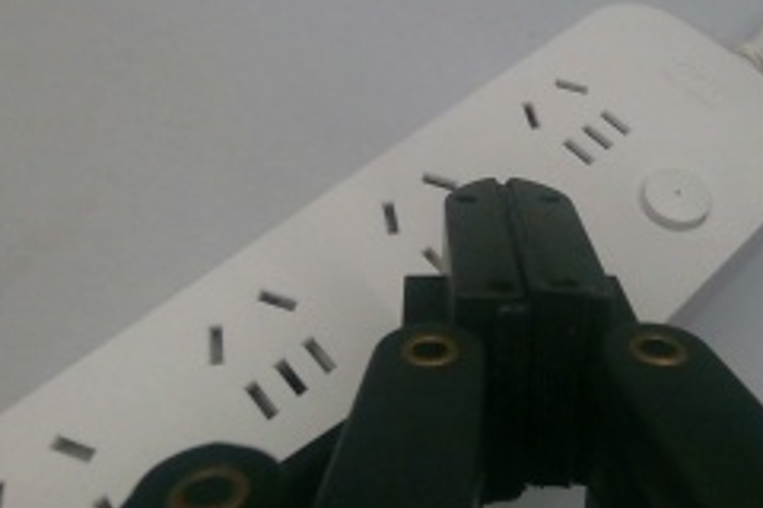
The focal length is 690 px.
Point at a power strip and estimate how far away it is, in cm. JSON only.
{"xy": [634, 119], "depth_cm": 16.0}
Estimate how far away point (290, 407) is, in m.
0.122
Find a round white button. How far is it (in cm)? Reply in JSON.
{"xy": [675, 195], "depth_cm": 14.7}
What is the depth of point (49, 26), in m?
0.213
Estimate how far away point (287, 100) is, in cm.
20.0
